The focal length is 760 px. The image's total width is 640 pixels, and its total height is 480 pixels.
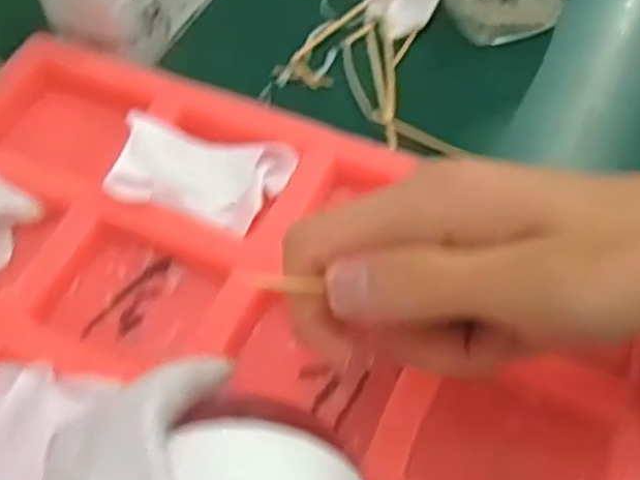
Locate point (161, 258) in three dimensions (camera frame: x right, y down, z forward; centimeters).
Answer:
(-6.7, 0.8, 32.6)

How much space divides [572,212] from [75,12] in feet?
0.94

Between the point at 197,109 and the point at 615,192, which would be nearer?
the point at 615,192

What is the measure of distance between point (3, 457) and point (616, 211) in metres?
0.21

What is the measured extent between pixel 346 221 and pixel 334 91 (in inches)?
7.97

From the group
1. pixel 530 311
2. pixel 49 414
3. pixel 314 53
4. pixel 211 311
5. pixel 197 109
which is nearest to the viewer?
pixel 530 311

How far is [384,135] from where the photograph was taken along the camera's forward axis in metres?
0.39

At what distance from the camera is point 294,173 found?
34.0 cm

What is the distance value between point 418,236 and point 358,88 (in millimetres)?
211

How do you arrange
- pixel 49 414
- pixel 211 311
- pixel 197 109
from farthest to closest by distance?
pixel 197 109, pixel 211 311, pixel 49 414

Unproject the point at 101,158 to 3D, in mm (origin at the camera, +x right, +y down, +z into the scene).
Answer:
(-98, -36, 351)

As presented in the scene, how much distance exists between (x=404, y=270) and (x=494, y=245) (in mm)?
25

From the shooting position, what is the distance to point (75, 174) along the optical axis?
0.34 metres

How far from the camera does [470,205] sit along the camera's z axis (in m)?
0.21

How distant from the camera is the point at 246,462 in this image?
0.664 feet

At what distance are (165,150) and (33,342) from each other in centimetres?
10.6

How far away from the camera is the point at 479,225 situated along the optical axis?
8.13 inches

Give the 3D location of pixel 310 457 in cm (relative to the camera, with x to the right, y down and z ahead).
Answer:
(-0.2, 6.1, 20.9)

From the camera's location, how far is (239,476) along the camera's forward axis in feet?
0.66

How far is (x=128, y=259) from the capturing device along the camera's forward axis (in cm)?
32.5

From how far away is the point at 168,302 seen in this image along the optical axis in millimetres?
316

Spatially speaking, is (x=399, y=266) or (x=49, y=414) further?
(x=49, y=414)

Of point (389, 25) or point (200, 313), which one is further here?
point (389, 25)
